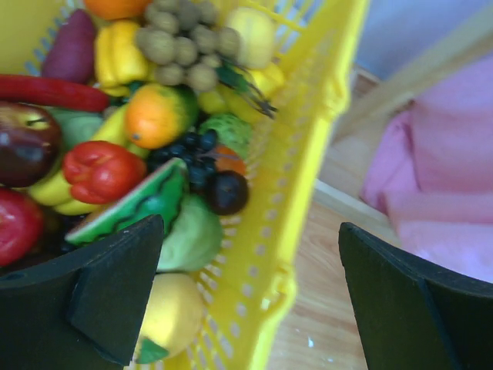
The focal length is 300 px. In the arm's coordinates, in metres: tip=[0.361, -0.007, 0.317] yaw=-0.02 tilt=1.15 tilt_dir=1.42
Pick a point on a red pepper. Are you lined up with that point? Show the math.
Red pepper: at (102, 169)
Going straight down, the gripper lands at: (203, 247)
Offset right in the image ≈ -0.100 m
Offset up in the image ≈ 0.059 m
Image right, in the arm's axes = (cos(yaw), sin(yaw)) = (cos(-0.02), sin(-0.02)) = (1.000, -0.020)
Image up, in the arm's axes = (-sin(yaw), cos(yaw)) = (0.020, 1.000)
Move = offset right × image right + offset up × image up = -0.100 × (1.000, -0.020) + 0.059 × (0.020, 1.000) = (-0.099, 0.061) m
Goal = tip + move = (0.361, -0.007) + (-0.099, 0.061) = (0.262, 0.054) m
Distance to move = √((-0.099)² + 0.061²) = 0.116 m
Lined up (within 0.02 m)? 0.116 ≥ 0.02, so no
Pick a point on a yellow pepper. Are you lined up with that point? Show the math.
Yellow pepper: at (122, 65)
Going straight down, the gripper lands at: (203, 247)
Offset right in the image ≈ -0.104 m
Offset up in the image ≈ 0.185 m
Image right, in the arm's axes = (cos(yaw), sin(yaw)) = (cos(-0.02), sin(-0.02)) = (1.000, -0.020)
Image up, in the arm's axes = (-sin(yaw), cos(yaw)) = (0.020, 1.000)
Move = offset right × image right + offset up × image up = -0.104 × (1.000, -0.020) + 0.185 × (0.020, 1.000) = (-0.100, 0.187) m
Goal = tip + move = (0.361, -0.007) + (-0.100, 0.187) = (0.261, 0.180) m
Distance to move = √((-0.100)² + 0.187²) = 0.212 m
Lined up (within 0.02 m)? 0.212 ≥ 0.02, so no
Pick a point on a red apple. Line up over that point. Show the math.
Red apple: at (29, 131)
Going straight down, the gripper lands at: (203, 247)
Offset right in the image ≈ -0.168 m
Offset up in the image ≈ 0.093 m
Image right, in the arm's axes = (cos(yaw), sin(yaw)) = (cos(-0.02), sin(-0.02)) = (1.000, -0.020)
Image up, in the arm's axes = (-sin(yaw), cos(yaw)) = (0.020, 1.000)
Move = offset right × image right + offset up × image up = -0.168 × (1.000, -0.020) + 0.093 × (0.020, 1.000) = (-0.166, 0.096) m
Goal = tip + move = (0.361, -0.007) + (-0.166, 0.096) = (0.195, 0.089) m
Distance to move = √((-0.166)² + 0.096²) = 0.192 m
Lined up before the move (within 0.02 m)? 0.192 ≥ 0.02, so no
